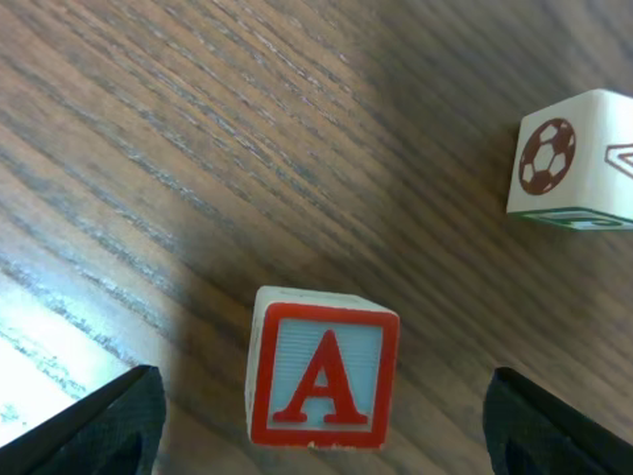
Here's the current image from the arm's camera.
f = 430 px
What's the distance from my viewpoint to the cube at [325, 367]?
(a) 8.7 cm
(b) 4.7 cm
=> a
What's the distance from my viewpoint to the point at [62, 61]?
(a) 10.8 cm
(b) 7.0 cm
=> a
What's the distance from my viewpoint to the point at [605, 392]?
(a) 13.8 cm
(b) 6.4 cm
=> a
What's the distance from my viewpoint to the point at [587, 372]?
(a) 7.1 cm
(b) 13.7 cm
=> b
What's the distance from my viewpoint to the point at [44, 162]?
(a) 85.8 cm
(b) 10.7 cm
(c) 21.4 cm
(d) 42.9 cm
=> b
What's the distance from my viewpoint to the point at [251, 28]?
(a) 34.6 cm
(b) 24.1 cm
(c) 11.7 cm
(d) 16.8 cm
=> c
